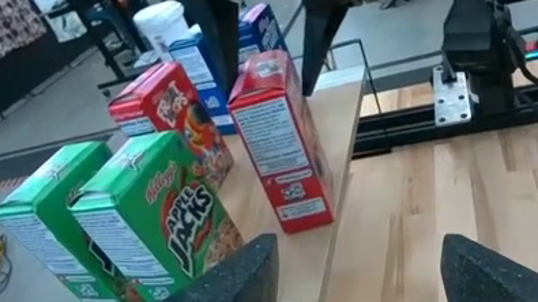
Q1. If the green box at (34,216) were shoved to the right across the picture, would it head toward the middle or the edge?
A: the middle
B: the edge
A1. A

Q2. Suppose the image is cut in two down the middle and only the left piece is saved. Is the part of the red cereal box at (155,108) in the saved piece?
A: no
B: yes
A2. B

